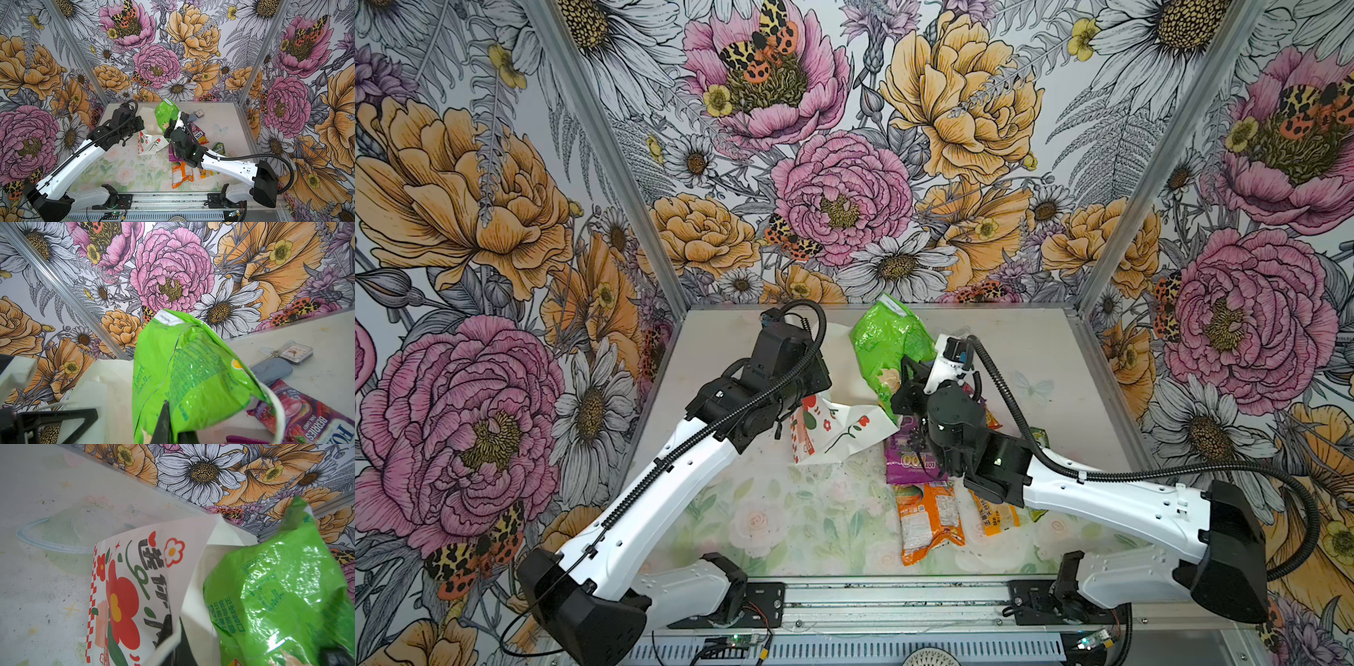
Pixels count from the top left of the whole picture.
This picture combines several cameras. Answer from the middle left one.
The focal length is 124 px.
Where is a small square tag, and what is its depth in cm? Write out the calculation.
Pixel: (297, 353)
Edge pixels: (291, 363), (298, 343)
Apparent size = √((298 − 291)² + (363 − 343)²) = 21 px
Actual size ≈ 6.6 cm
Depth = focal length × actual size / apparent size = 124 × 6.6 / 21 = 39.0 cm
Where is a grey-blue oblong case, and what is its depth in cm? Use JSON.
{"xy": [272, 370], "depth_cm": 35.5}
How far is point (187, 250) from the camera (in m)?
0.436
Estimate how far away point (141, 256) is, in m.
0.479
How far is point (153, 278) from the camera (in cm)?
51.4
